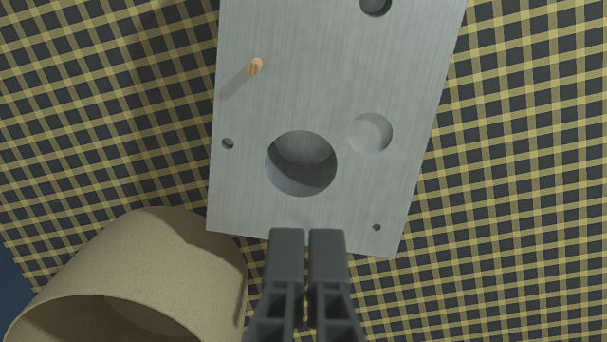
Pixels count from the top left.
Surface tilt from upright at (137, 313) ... 90°
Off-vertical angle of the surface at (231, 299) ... 2°
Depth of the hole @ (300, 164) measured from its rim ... 5 cm
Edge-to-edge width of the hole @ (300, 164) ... 5 cm
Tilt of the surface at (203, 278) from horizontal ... 88°
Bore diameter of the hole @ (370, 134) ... 3 cm
